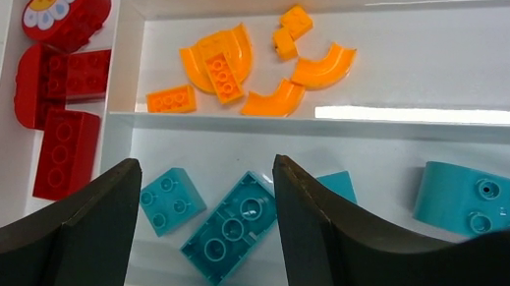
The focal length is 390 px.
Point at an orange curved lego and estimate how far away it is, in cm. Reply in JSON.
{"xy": [280, 103], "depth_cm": 24.4}
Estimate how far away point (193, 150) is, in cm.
26.2
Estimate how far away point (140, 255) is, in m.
0.26
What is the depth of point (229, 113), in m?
0.26
